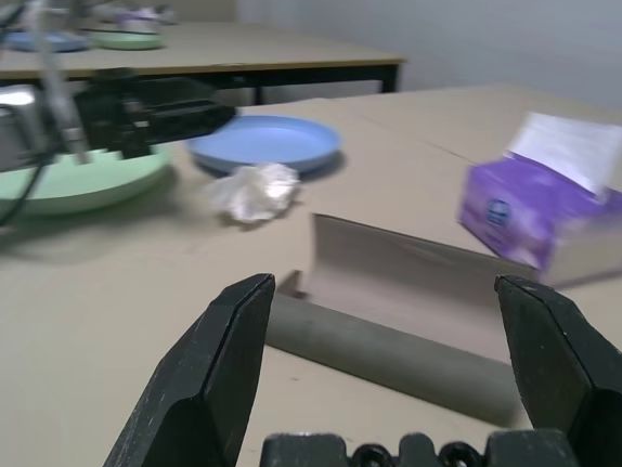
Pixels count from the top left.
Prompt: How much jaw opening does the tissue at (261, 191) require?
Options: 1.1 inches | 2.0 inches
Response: 2.0 inches

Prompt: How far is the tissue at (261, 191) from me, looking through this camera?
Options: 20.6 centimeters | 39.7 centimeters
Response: 39.7 centimeters

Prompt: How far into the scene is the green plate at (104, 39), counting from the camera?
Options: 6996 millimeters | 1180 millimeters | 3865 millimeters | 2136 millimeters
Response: 1180 millimeters

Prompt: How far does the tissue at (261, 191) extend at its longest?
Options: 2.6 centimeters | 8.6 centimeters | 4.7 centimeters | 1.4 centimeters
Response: 8.6 centimeters

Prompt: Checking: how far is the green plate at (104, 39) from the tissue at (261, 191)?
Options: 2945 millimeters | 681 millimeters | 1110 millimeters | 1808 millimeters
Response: 1110 millimeters

